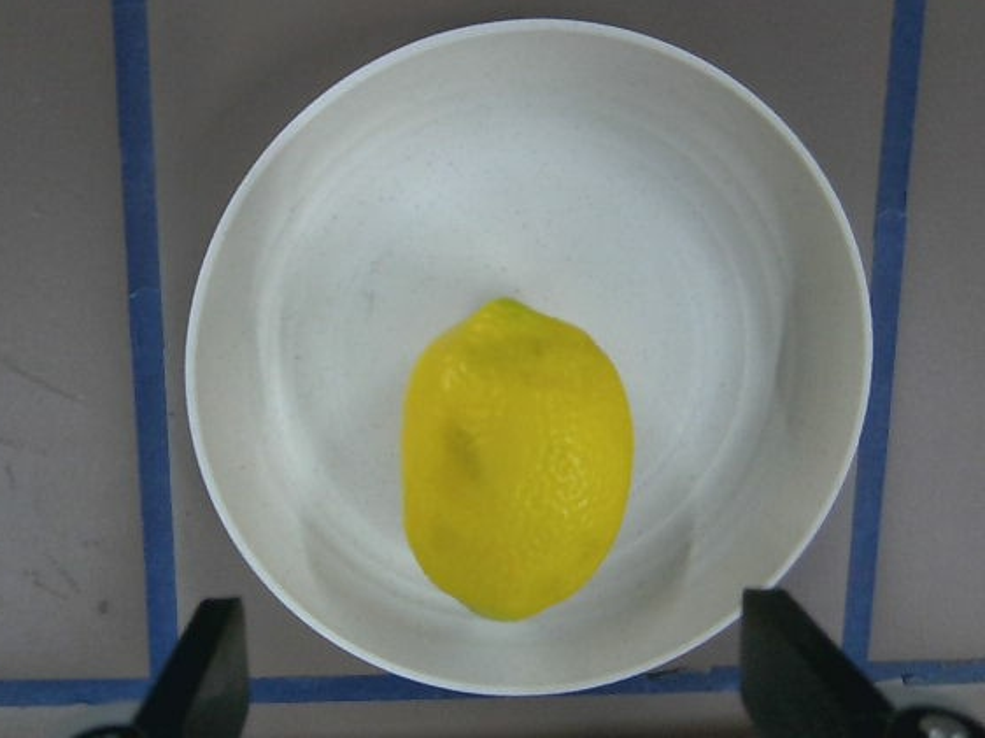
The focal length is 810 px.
Operator: is it lined up with the lemon located at (x=516, y=435) within 0.01 metres or not
Reply YES or NO.
Robot: NO
Operator: Which way and how far, on each of its three axes, should the hand travel to reach the bowl located at (x=573, y=169)? I need it in m. Tell me briefly.
Robot: 0.032 metres right, 0.094 metres up and 0.097 metres forward, gripper frame.
Operator: Would moving the gripper 0.02 metres in its pointing direction leave it still before the lemon located at (x=516, y=435)? Reply YES or NO.
Robot: YES
